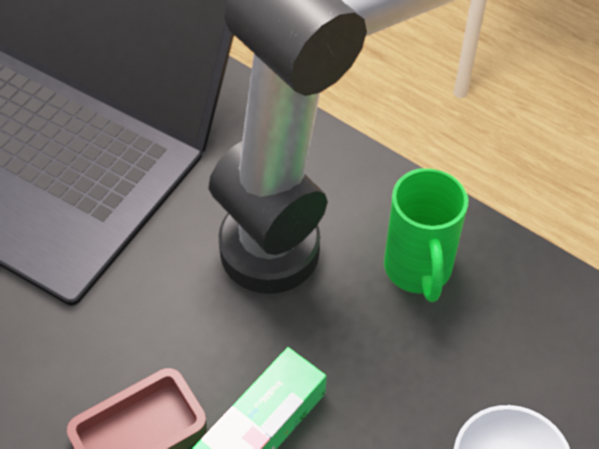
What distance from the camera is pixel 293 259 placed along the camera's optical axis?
0.996 m

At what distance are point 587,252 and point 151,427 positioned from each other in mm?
1150

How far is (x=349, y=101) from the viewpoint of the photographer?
2068mm

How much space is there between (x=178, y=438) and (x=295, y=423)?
105mm

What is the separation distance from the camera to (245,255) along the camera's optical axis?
998 millimetres

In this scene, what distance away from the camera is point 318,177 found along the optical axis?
1.096 meters

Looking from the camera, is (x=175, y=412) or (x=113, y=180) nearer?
(x=175, y=412)

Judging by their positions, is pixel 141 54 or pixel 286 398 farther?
pixel 141 54

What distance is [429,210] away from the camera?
3.317ft

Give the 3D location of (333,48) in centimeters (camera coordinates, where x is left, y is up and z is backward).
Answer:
(-2.6, 13.5, -78.7)

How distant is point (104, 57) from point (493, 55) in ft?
3.960

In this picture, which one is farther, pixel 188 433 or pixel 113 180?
pixel 113 180

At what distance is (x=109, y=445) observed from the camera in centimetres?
92.2

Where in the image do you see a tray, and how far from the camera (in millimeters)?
(142,417), 937 millimeters

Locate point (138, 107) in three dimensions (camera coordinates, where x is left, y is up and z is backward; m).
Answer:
(0.175, 0.127, -1.117)

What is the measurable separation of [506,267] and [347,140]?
0.739 feet

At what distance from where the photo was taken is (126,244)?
104.0cm

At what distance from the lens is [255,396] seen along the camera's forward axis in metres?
0.910
